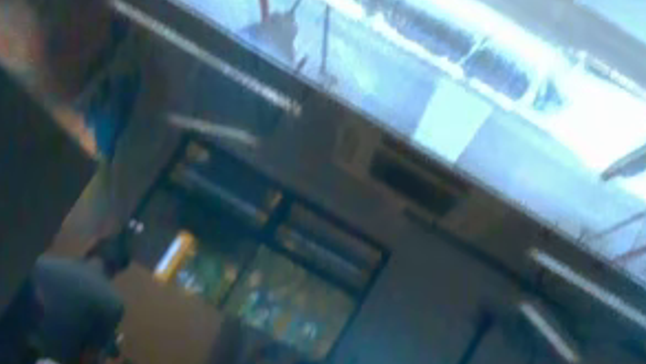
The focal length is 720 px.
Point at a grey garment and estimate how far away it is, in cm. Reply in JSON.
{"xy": [67, 329], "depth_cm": 54.6}
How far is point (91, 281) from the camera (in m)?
0.555
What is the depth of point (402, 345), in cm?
59.5
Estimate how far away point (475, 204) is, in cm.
62.9
